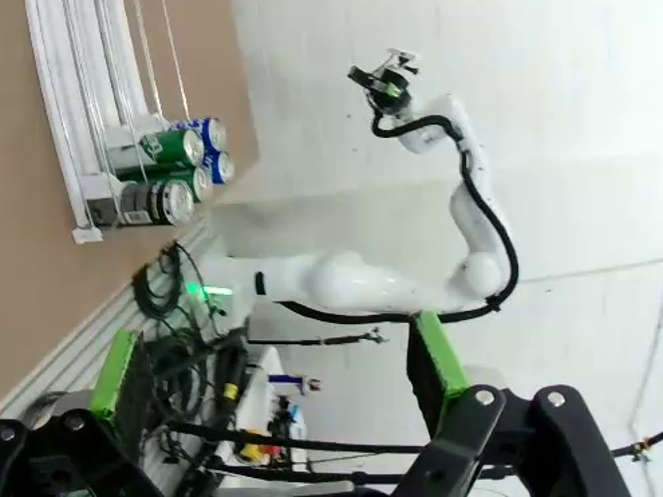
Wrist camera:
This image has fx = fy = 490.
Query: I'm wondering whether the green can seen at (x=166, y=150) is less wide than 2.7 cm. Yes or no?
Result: No
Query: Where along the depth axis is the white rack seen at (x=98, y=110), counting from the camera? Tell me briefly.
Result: That's 64.3 cm.
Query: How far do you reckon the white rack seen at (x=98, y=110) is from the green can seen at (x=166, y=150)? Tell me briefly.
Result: About 12.9 cm apart.
